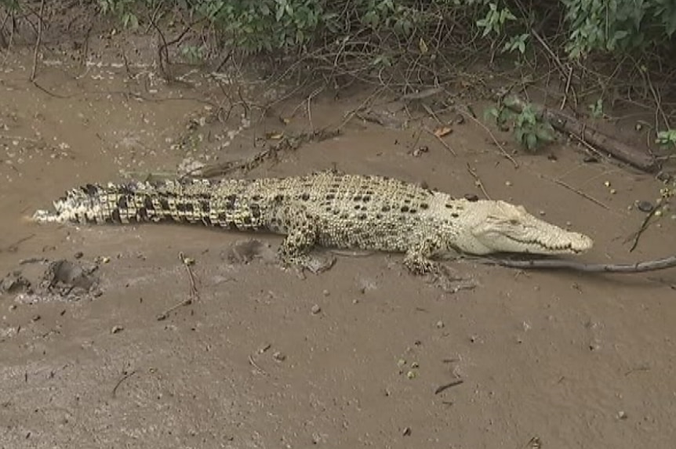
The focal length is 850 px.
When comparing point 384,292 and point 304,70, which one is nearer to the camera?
point 384,292

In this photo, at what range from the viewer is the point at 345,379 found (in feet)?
13.0

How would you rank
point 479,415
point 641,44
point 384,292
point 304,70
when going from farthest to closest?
point 304,70, point 641,44, point 384,292, point 479,415

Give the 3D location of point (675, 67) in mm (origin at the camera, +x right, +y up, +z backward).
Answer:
(2285, 1061, -5773)

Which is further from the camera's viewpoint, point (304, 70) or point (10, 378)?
point (304, 70)

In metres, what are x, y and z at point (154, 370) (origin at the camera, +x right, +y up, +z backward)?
(-0.88, -0.70, -4.07)

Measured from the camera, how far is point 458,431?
364 centimetres

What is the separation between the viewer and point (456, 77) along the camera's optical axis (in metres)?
6.43

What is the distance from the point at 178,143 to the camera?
6.25 m

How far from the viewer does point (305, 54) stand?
6.56 meters

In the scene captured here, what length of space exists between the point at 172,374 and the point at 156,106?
124 inches

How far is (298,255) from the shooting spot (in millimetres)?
4883

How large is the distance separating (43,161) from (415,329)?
10.6ft

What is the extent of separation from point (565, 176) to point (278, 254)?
1.96 m

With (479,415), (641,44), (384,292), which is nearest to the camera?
(479,415)

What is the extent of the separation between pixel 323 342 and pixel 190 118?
113 inches

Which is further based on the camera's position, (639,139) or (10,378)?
(639,139)

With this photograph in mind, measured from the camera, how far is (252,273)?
4719 mm

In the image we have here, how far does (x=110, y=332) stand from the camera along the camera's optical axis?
4328 millimetres

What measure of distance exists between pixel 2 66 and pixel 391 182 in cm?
392

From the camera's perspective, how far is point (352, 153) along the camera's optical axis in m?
5.96

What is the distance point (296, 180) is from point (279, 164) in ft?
2.17

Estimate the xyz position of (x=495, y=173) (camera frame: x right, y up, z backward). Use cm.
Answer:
(103, 33, -560)
